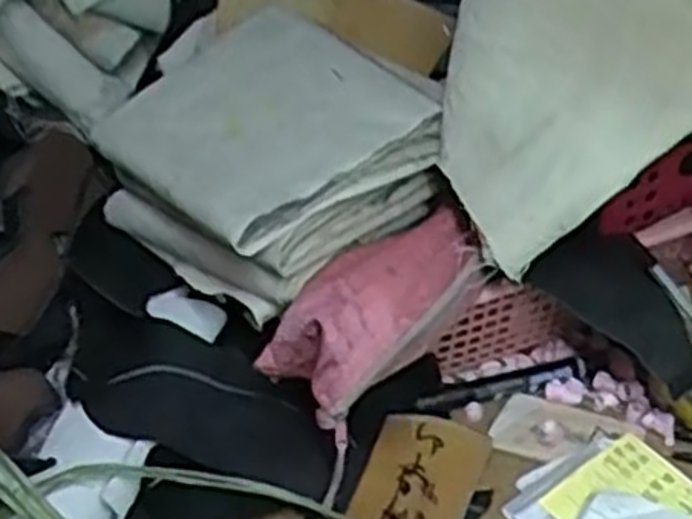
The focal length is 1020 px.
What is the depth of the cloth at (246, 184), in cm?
71.3
